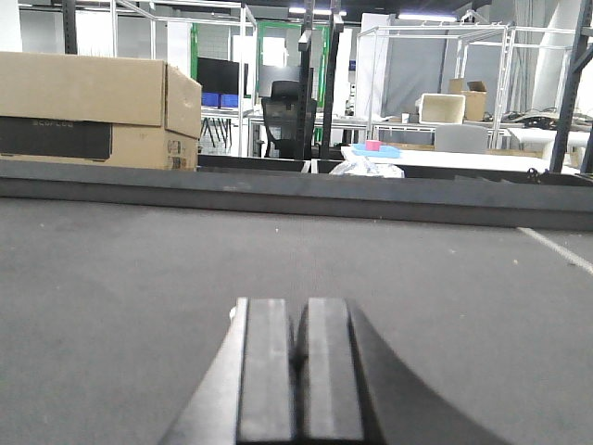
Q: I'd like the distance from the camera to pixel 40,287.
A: 574 millimeters
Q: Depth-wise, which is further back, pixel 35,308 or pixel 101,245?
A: Pixel 101,245
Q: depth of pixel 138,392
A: 388 millimeters
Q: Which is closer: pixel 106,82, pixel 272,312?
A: Pixel 272,312
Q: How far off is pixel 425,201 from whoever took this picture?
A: 942 millimeters
